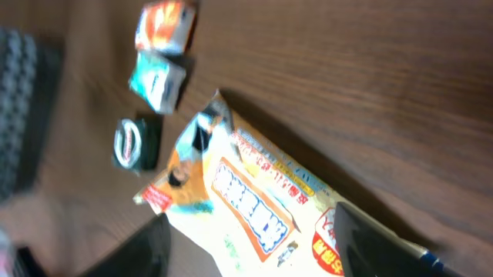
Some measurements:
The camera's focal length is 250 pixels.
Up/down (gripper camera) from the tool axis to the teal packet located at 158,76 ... Up
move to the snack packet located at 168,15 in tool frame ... Left by 3 inches, then up by 3 inches, then forward by 10 inches
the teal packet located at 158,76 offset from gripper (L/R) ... Left by 4 inches
